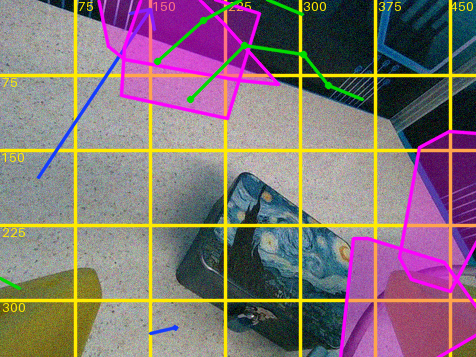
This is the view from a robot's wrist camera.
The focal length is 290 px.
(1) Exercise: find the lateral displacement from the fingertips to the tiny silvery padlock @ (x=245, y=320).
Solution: 0.4 centimeters right
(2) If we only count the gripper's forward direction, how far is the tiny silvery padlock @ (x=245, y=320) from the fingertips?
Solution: 13.1 centimeters
